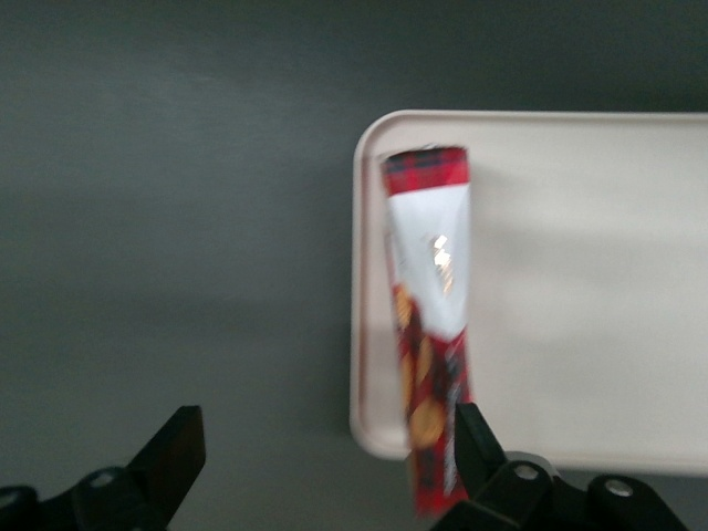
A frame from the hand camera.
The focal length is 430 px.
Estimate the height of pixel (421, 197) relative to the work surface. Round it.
4 inches
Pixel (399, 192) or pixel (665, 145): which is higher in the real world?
Pixel (399, 192)
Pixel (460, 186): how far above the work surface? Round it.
4 inches
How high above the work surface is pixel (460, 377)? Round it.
4 inches
